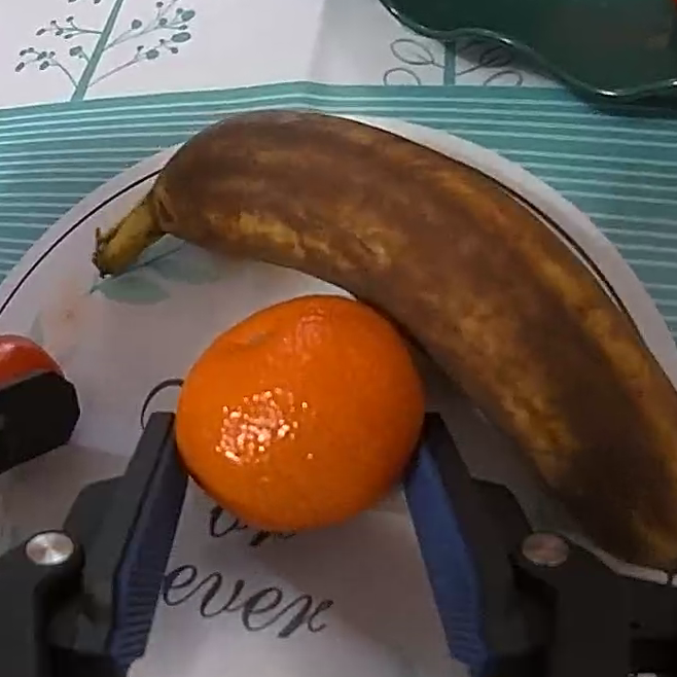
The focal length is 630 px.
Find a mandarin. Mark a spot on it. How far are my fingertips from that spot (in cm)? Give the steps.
Where the fingertips would meet: at (300, 437), depth ≈ 12.9 cm
Mandarin: at (303, 411), depth ≈ 9.9 cm
Forward = object depth − fingertip depth = 9.9 − 12.9 = -3.0 cm
Right of the fingertips ≈ 0.0 cm
Down from the fingertips ≈ -1.3 cm
Total distance = √(forward² + right² + down²) = √((-3.0)² + 0.0² + (-1.3)²) = 3.3 cm
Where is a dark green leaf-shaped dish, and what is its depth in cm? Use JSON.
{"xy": [550, 9], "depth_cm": 15.5}
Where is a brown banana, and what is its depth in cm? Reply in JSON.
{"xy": [448, 307], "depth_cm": 10.8}
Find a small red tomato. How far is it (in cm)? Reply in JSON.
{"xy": [5, 360], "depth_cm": 13.9}
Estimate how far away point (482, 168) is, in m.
0.151
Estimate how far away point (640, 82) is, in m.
0.123
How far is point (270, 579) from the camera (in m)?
0.124
